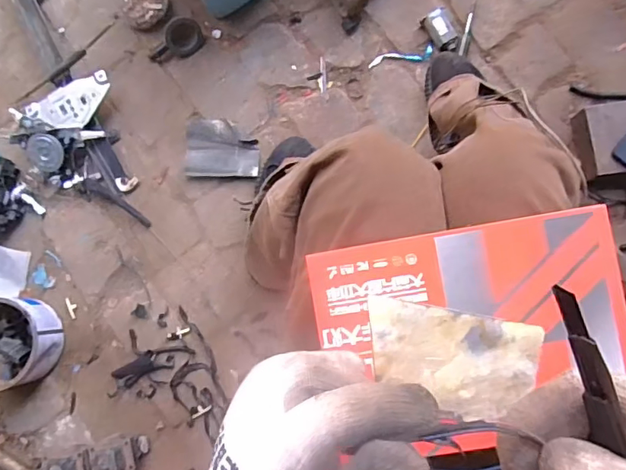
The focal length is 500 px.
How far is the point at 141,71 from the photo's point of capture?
94.2cm

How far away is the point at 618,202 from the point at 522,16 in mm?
358

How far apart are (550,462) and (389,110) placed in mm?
765

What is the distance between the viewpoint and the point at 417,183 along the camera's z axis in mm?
422

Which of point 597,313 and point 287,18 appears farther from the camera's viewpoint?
point 287,18

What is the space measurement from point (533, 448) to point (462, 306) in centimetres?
14.7

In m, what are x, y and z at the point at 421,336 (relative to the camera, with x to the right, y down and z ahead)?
(0.074, 0.070, 0.348)

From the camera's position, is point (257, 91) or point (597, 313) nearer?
point (597, 313)

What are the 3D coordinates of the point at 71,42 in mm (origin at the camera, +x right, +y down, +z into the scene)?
(-460, -365, 946)

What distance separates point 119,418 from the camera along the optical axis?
2.883ft

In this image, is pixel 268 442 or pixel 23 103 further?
pixel 23 103

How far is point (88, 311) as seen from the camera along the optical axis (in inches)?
35.70

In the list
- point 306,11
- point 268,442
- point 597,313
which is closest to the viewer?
point 268,442

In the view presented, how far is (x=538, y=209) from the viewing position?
0.40 meters

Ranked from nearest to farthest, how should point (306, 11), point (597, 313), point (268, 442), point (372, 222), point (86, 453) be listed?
point (268, 442) → point (597, 313) → point (372, 222) → point (86, 453) → point (306, 11)

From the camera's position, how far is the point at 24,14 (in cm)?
94.5

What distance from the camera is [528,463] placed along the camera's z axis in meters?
0.21

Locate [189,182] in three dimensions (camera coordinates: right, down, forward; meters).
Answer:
(-0.227, -0.096, 0.919)

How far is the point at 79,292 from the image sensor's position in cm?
90.9

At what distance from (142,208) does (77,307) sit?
21.4 centimetres

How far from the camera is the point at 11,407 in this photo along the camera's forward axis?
889mm

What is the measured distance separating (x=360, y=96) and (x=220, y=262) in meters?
0.39

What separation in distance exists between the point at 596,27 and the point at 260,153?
61.3 cm
